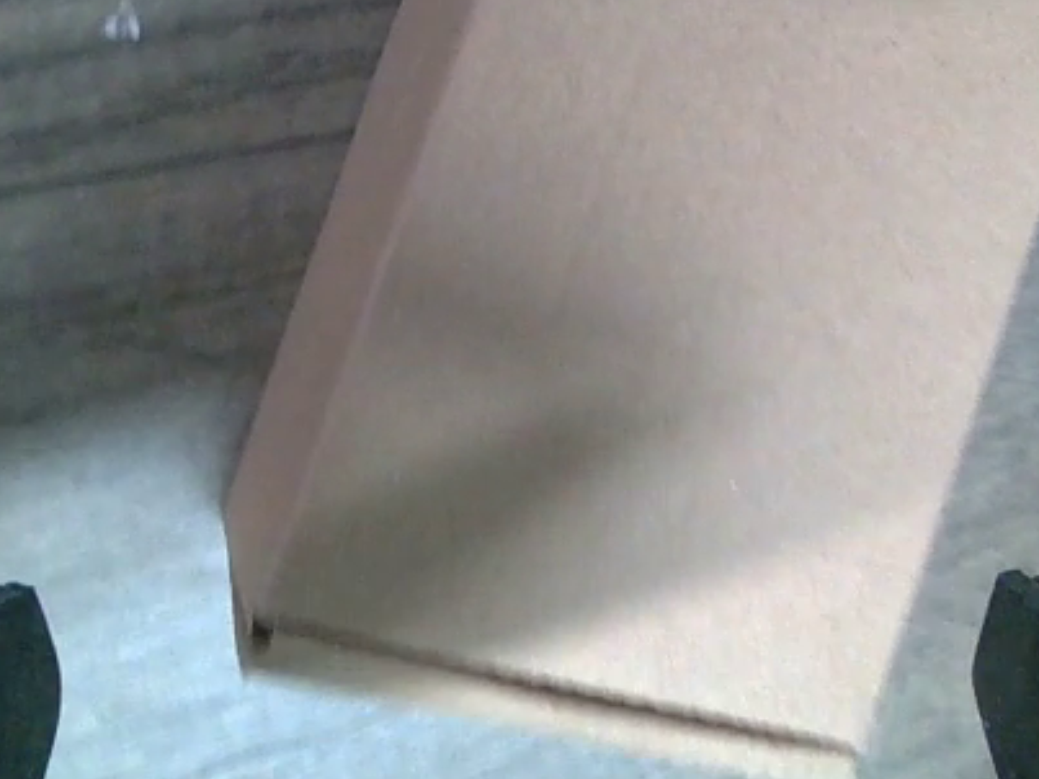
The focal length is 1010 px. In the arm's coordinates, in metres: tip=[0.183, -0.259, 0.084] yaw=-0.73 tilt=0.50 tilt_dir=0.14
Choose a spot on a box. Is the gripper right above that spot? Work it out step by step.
Box: pixel (599, 457)
Spot straight below the gripper: (441, 552)
Offset right in the picture ≈ 0.020 m
Offset up in the picture ≈ 0.010 m
Picture right, in the arm's axes = (cos(yaw), sin(yaw)) = (cos(-0.73), sin(-0.73)) = (0.745, -0.667)
Picture up, in the arm's axes = (-sin(yaw), cos(yaw)) = (0.667, 0.745)
Move = offset right × picture right + offset up × picture up = 0.020 × (0.745, -0.667) + 0.010 × (0.667, 0.745) = (0.022, -0.006) m
Target = tip + move = (0.183, -0.259) + (0.022, -0.006) = (0.205, -0.265) m
Length of the move = √(0.022² + (-0.006)²) = 0.023 m
Lined up (within 0.02 m)? 0.023 ≥ 0.02, so no
